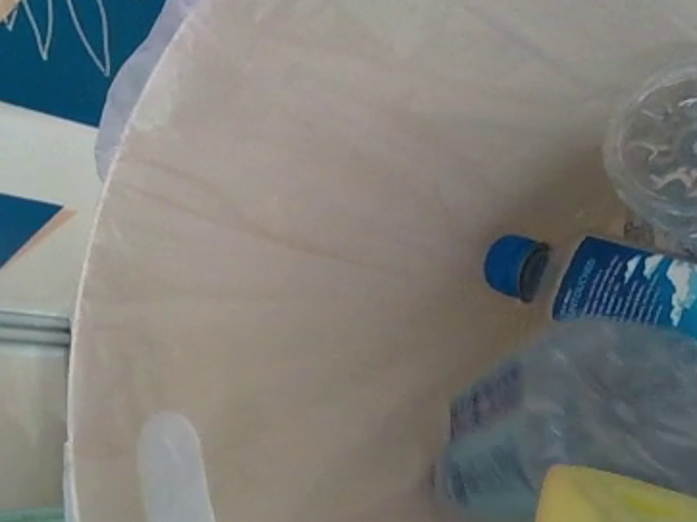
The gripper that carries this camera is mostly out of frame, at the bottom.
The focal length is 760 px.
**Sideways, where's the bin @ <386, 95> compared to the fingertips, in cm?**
4.9 cm right.

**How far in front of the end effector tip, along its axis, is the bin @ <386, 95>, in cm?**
Approximately 22.3 cm.

